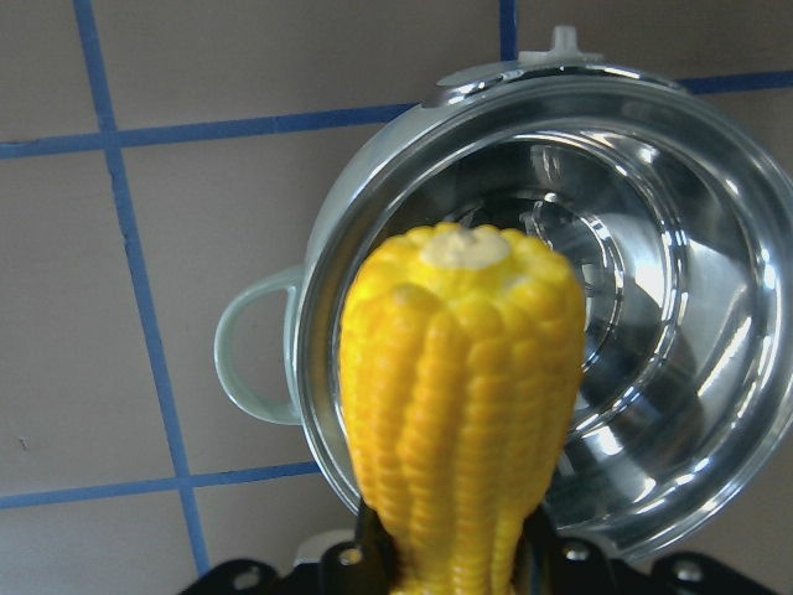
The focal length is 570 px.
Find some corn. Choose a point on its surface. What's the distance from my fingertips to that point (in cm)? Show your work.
Where the fingertips would meet: pixel (444, 505), depth ≈ 16.0 cm
Corn: pixel (461, 346), depth ≈ 9.9 cm
Forward = object depth − fingertip depth = 9.9 − 16.0 = -6.1 cm
Right of the fingertips ≈ -0.2 cm
Down from the fingertips ≈ -5.0 cm
Straight-line distance = √(forward² + right² + down²) = √((-6.1)² + (-0.2)² + (-5.0)²) = 7.9 cm
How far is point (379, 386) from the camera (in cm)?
10.7
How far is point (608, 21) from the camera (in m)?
0.337
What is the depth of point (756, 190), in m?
0.243
